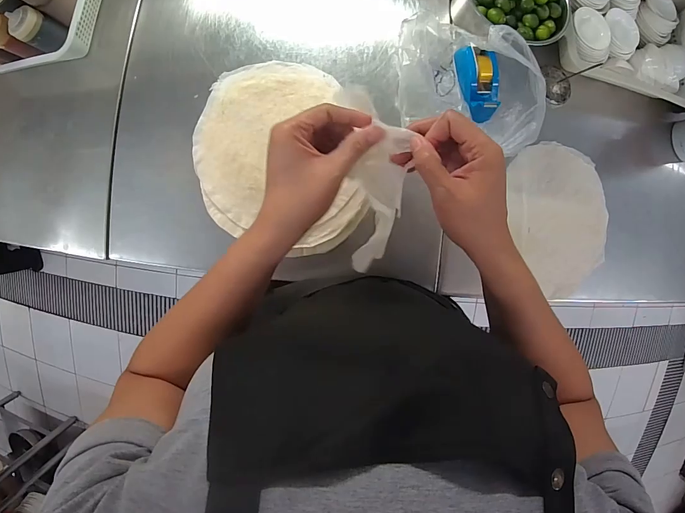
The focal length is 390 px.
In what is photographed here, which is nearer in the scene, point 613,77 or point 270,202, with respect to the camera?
point 270,202

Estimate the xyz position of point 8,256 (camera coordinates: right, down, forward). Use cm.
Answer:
(-165.2, 3.5, 141.2)

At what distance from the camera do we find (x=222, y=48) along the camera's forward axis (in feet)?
1.794

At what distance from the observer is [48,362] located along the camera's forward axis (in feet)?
5.273

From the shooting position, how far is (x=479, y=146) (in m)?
0.286

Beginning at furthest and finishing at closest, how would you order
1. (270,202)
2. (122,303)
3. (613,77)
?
(122,303) > (613,77) > (270,202)

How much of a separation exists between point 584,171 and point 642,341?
5.549 ft

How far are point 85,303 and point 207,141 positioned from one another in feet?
4.824

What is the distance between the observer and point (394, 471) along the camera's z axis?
7.65 inches

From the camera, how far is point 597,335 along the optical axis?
1658 millimetres

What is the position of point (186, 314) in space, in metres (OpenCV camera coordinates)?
(-0.143, 0.056, 0.339)

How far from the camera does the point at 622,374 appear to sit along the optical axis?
63.74 inches

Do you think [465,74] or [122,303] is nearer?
[465,74]

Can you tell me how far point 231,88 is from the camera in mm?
520

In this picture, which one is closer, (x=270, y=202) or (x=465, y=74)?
(x=270, y=202)

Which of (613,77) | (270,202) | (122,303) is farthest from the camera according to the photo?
(122,303)

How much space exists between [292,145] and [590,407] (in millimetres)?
393

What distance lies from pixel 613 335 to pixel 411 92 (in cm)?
185.7

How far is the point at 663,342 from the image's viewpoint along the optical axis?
1.570m

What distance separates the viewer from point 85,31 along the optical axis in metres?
0.499

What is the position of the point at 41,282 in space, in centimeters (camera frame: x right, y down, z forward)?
(-151.2, 16.1, 154.3)

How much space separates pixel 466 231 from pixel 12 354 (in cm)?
251.1

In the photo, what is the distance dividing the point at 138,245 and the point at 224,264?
13.75 inches
